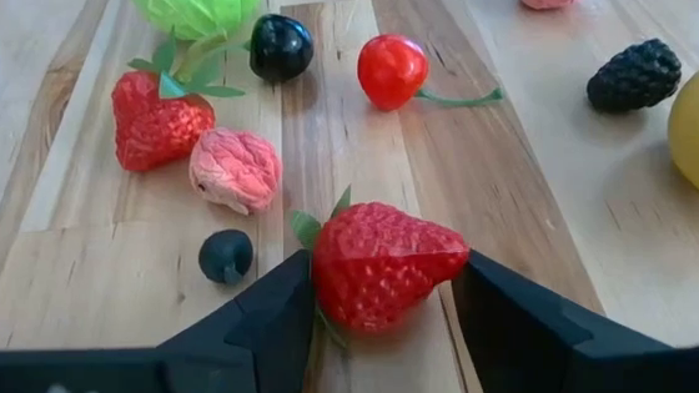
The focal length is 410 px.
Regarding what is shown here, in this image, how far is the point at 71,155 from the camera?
14.8cm

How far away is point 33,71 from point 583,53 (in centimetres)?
23.5

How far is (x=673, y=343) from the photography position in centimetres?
10.5

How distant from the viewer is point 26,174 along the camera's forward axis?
144 millimetres

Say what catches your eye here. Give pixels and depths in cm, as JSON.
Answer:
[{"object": "blueberry", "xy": [227, 256], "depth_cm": 11.2}, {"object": "pink raspberry", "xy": [234, 167], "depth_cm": 11.8}, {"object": "cherry tomato", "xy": [390, 71], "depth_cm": 14.0}, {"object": "red strawberry", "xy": [388, 263], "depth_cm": 9.4}]

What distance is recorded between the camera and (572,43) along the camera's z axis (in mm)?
170

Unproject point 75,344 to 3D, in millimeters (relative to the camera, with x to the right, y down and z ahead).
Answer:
(-75, 41, 110)

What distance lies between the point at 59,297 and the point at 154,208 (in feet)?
0.119

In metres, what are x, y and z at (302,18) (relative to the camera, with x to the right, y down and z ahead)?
(-0.022, -0.083, 0.188)

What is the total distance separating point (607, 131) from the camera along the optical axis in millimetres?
143

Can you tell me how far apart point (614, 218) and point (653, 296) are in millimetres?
25

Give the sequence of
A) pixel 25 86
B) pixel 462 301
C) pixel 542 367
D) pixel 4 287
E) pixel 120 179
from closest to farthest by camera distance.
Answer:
pixel 542 367, pixel 462 301, pixel 4 287, pixel 120 179, pixel 25 86

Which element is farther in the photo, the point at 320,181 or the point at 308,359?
the point at 320,181

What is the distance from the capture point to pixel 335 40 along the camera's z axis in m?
0.177

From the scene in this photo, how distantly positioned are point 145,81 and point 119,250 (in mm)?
53

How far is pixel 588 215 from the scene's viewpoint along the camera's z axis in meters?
0.126

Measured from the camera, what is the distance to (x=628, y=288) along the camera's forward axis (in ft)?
0.371

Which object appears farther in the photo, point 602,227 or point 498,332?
point 602,227
